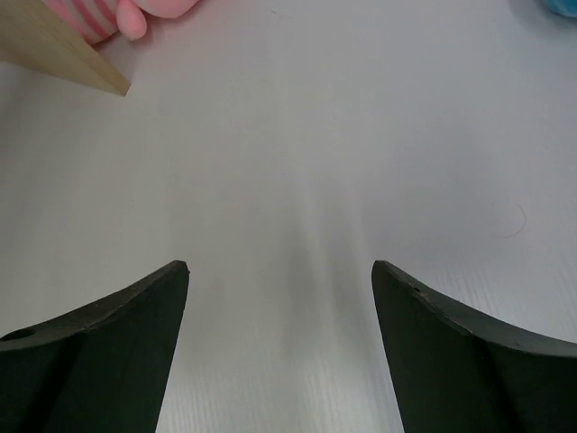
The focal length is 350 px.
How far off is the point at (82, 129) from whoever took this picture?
0.353 meters.
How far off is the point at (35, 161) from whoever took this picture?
0.357 meters.
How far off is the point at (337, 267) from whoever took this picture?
0.259 meters.
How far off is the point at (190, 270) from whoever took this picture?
0.286 meters.
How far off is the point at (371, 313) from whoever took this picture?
0.246 meters.
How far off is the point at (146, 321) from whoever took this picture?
0.103 meters.
